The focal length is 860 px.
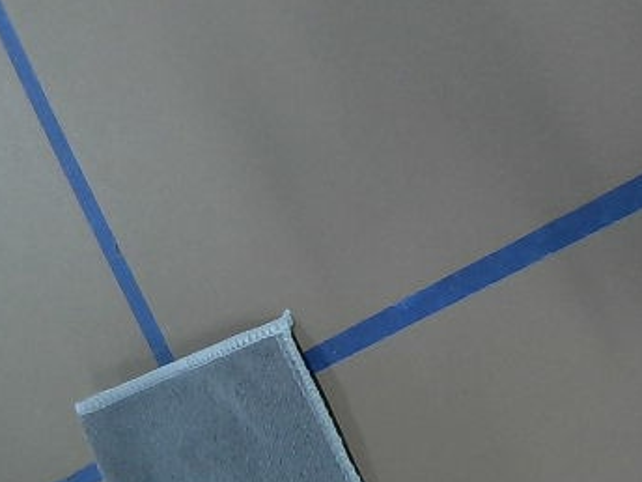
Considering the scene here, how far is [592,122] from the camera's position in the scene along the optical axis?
0.280m

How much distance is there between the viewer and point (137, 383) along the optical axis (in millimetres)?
410

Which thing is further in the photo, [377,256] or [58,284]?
[58,284]

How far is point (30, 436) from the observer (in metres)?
0.456

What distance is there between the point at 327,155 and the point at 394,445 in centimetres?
11.7

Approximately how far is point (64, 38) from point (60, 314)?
129 millimetres

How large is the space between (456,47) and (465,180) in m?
0.047

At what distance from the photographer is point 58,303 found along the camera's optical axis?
0.431 meters

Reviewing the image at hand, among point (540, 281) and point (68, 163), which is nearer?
point (540, 281)

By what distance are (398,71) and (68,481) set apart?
27.2 centimetres

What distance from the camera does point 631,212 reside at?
27.6 cm

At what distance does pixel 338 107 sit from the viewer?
1.089 ft

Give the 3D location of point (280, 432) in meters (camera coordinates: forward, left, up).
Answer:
(0.366, 0.017, -0.081)

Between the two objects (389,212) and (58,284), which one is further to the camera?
(58,284)

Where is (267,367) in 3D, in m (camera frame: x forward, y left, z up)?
(0.365, 0.022, -0.053)

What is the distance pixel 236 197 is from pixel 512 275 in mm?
124

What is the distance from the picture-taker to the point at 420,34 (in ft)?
1.016

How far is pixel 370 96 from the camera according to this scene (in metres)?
0.324

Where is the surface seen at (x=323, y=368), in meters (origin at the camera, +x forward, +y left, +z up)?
(0.351, -0.001, -0.052)

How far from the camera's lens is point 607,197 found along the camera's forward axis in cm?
28.0

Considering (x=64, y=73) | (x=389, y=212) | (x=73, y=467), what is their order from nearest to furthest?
(x=389, y=212), (x=64, y=73), (x=73, y=467)

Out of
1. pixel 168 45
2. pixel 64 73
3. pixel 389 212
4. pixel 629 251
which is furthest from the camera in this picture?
pixel 64 73

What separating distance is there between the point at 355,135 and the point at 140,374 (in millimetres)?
161
